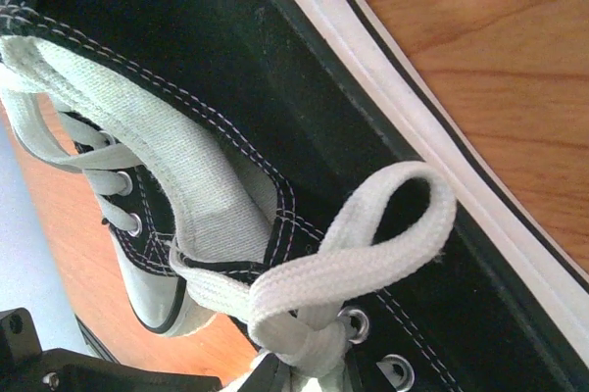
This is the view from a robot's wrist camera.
If the robot kept only the right half of the image, would the shoe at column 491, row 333 still be visible?
yes
Looking at this photo's reflection in a mirror, which side of the picture is the shoe on, left or right?
left
